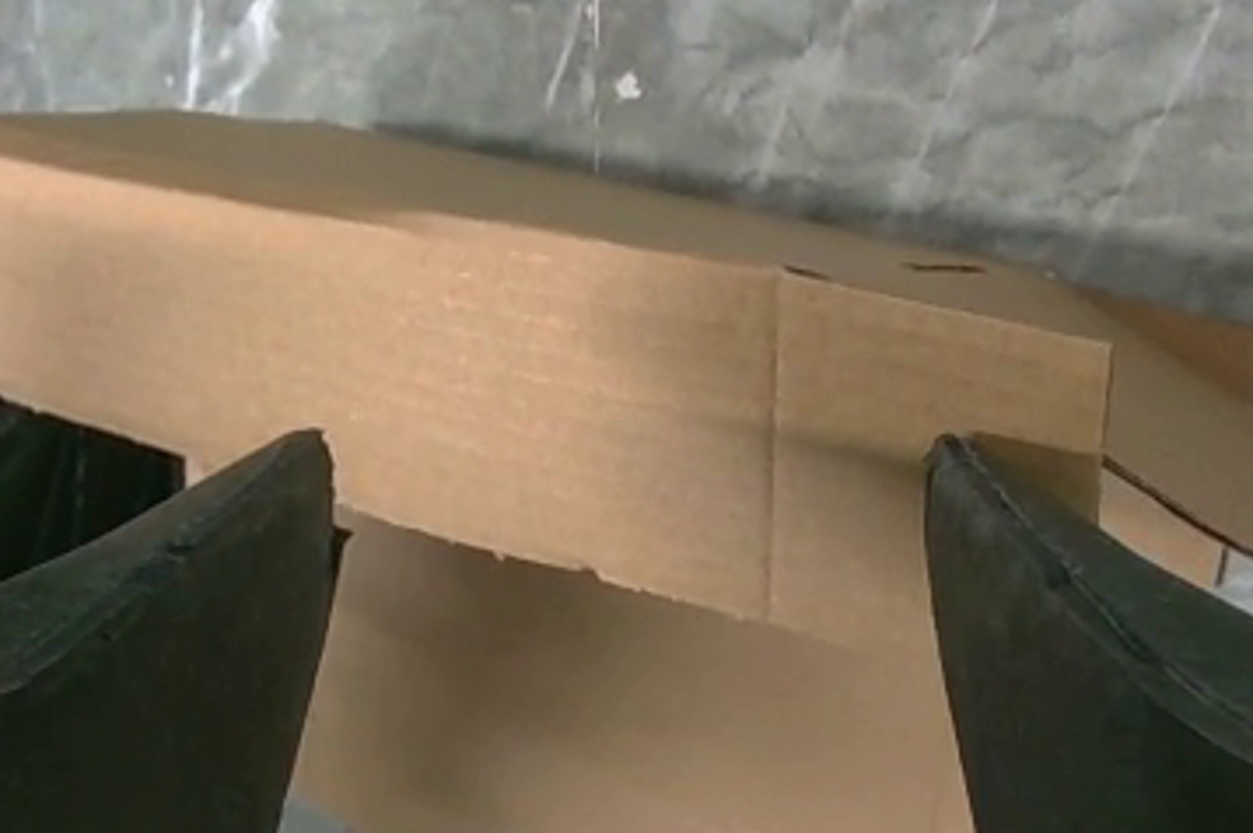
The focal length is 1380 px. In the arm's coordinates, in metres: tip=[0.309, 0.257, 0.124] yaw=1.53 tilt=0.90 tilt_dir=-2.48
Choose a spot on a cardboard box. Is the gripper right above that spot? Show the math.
Cardboard box: pixel (568, 376)
Where the gripper would land: (749, 421)
Gap right in the picture ≈ -0.024 m
Gap up in the picture ≈ 0.002 m
Picture right, in the arm's axes = (cos(yaw), sin(yaw)) = (cos(1.53), sin(1.53)) = (0.041, 0.999)
Picture up, in the arm's axes = (-sin(yaw), cos(yaw)) = (-0.999, 0.041)
Move = gap right × picture right + gap up × picture up = -0.024 × (0.041, 0.999) + 0.002 × (-0.999, 0.041) = (-0.003, -0.024) m
Goal = tip + move = (0.309, 0.257) + (-0.003, -0.024) = (0.306, 0.233) m
Length of the move = √((-0.003)² + (-0.024)²) = 0.024 m
Lined up (within 0.02 m)? 0.024 ≥ 0.02, so no
